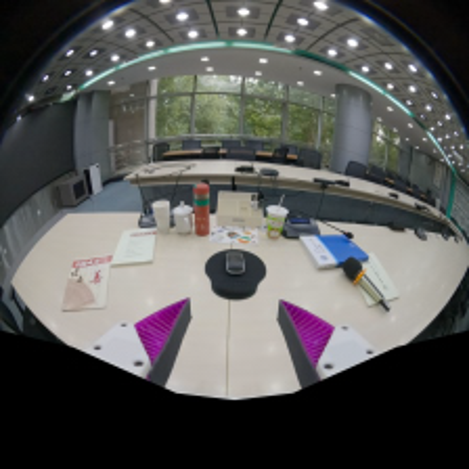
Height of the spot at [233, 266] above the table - 21 millimeters
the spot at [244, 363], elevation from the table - 0 millimeters
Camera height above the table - 436 millimeters
